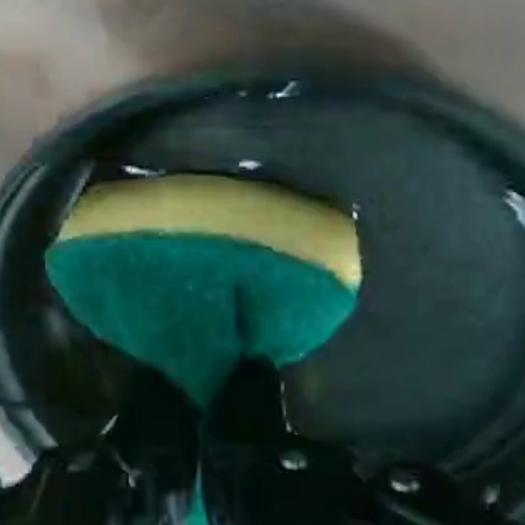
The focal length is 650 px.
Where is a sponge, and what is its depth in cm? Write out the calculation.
Location: (204, 281)
Edge pixels: (89, 189), (323, 342)
Size in pixels = √((323 - 89)² + (342 - 189)²) = 280 px
Real size ≈ 6.4 cm
Distance = focal length × real size / size in pixels = 650 × 6.4 / 280 = 14.9 cm
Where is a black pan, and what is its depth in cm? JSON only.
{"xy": [463, 281], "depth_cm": 16.5}
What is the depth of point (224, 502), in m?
0.112
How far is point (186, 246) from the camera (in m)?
0.136
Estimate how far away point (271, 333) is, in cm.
13.9
